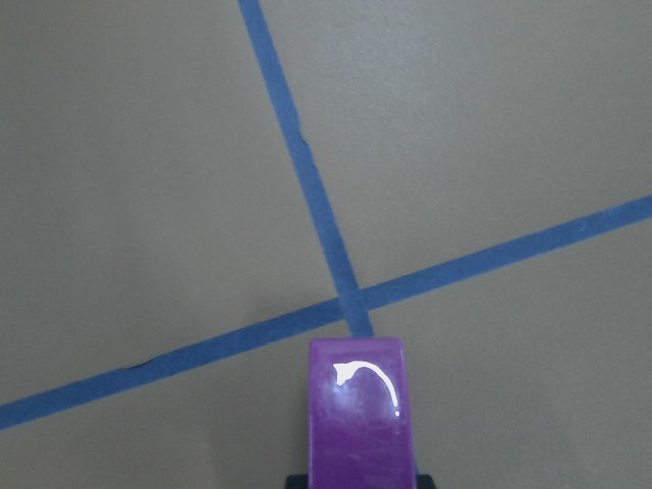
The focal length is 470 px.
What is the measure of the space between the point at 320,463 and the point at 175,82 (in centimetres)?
18.3

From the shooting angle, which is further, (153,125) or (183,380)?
(153,125)

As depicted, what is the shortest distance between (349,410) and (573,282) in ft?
0.396

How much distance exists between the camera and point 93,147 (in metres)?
0.224

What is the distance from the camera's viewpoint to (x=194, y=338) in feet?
0.677

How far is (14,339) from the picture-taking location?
20.7cm

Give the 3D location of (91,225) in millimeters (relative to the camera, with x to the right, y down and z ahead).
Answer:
(-108, -10, 217)

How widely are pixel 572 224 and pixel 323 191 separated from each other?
4.46 inches

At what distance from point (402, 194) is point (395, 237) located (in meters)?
0.021

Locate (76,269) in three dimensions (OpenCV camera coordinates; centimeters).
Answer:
(-11.2, 1.0, 21.3)

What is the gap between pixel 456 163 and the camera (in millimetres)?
220

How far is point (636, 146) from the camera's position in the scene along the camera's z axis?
22.0cm

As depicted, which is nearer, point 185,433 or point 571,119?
point 185,433

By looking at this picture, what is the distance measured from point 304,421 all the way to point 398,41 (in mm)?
183

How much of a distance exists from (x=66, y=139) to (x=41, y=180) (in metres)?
0.023

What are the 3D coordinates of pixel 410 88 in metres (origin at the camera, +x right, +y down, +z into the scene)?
(0.040, -0.077, 0.228)

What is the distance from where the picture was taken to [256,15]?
23.6 centimetres

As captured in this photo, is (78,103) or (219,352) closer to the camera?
(219,352)

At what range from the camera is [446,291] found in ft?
0.684

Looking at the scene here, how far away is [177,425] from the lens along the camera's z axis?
0.200 metres

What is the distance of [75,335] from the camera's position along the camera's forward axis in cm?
20.7
